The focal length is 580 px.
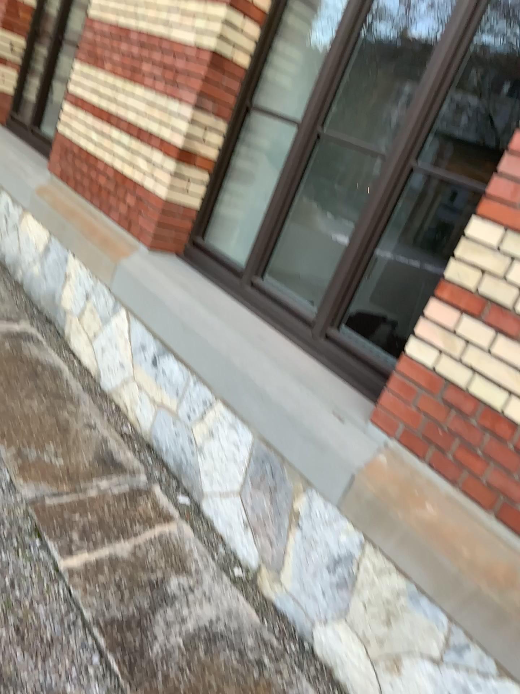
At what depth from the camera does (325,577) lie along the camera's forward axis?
82.3 inches

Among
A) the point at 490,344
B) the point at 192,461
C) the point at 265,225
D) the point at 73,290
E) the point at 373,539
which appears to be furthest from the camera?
the point at 73,290

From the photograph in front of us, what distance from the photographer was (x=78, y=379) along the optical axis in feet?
10.8

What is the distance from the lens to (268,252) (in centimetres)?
294

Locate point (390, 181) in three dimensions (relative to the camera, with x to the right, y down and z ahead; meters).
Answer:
(0.54, -0.65, 2.37)

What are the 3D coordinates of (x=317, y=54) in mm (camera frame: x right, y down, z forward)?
(332, -1643, 3320)

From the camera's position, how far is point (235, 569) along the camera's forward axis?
2354mm

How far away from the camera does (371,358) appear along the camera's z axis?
2.49 metres

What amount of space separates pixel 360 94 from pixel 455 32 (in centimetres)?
255

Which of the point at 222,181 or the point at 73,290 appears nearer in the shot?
the point at 222,181

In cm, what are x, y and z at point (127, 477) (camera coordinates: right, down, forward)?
(-61, 64, 266)

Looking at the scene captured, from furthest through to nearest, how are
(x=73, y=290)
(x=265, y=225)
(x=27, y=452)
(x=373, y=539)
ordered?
(x=73, y=290) > (x=265, y=225) > (x=27, y=452) > (x=373, y=539)

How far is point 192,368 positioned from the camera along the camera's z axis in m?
2.70

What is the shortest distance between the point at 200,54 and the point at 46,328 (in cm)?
192

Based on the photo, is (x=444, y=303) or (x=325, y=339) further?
(x=325, y=339)

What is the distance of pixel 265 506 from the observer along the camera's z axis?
7.65 feet

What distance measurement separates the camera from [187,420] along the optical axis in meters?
2.72

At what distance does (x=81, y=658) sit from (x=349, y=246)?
182 cm

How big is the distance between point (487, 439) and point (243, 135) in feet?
7.46

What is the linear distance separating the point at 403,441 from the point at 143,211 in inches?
80.1

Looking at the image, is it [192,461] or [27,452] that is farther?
[192,461]

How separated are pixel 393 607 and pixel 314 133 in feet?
6.67

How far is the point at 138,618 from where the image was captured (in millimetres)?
1966
